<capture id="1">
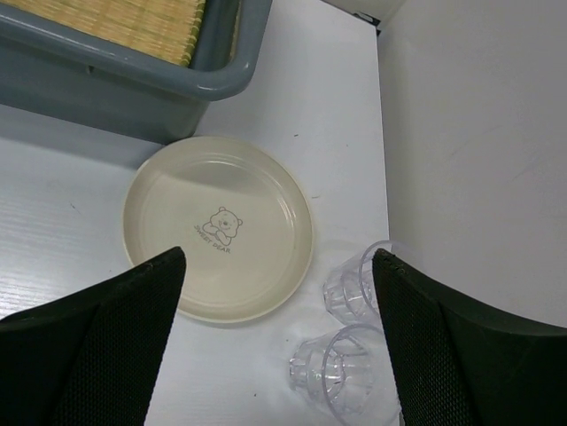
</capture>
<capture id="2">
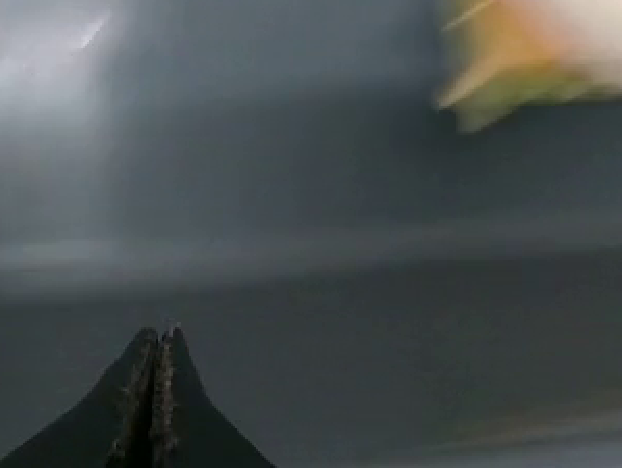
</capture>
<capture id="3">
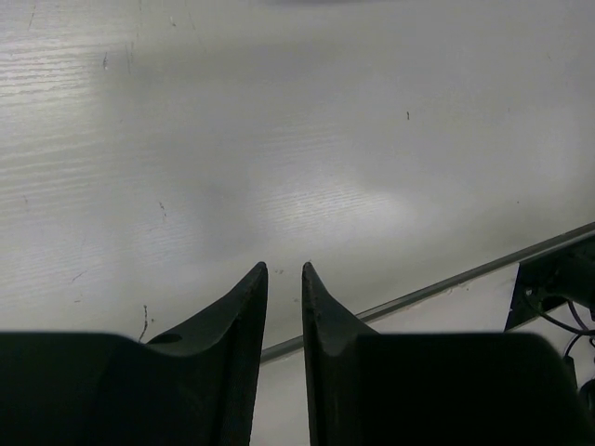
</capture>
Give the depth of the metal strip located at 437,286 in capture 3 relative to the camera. Roughly 44.4 centimeters
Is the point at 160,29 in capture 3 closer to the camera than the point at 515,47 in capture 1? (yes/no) Yes
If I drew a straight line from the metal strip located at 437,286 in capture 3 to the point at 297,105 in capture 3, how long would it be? Roughly 28.5 centimeters
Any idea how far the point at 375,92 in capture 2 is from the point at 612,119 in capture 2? Roughly 10.2 centimeters
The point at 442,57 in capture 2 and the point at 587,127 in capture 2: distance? Roughly 7.1 centimeters
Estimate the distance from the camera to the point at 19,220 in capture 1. Roughly 30.0 centimeters
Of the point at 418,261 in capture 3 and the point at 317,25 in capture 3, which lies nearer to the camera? The point at 317,25 in capture 3
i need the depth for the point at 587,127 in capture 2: Roughly 36.4 centimeters
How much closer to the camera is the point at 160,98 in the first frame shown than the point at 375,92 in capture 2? 5.2 centimeters
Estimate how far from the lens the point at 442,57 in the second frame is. Roughly 34.4 centimeters
